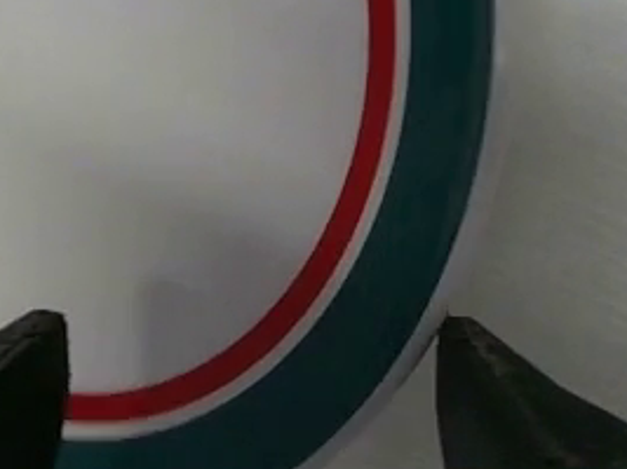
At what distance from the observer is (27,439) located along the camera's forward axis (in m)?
0.124

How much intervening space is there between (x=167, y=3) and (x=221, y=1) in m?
0.012

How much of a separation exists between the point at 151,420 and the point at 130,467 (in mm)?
12

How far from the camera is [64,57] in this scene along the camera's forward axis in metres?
0.200

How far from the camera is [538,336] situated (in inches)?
7.78

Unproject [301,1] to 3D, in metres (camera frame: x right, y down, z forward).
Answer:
(-0.002, -0.046, 0.183)

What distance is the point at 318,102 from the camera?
0.616 feet

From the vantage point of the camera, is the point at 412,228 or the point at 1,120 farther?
the point at 1,120

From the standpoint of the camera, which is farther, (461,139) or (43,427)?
(461,139)

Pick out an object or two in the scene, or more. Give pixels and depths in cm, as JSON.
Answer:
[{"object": "white green-rimmed plate", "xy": [90, 12], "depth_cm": 19.5}]

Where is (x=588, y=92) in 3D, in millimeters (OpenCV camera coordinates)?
(53, -28, 180)

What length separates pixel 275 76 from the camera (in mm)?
189

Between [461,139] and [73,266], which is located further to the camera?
[73,266]

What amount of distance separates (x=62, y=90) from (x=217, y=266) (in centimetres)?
5.2

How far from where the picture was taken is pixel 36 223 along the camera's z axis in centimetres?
21.4

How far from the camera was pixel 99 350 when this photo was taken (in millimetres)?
217

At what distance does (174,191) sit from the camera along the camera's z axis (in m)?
0.202

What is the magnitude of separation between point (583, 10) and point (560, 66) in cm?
1.1
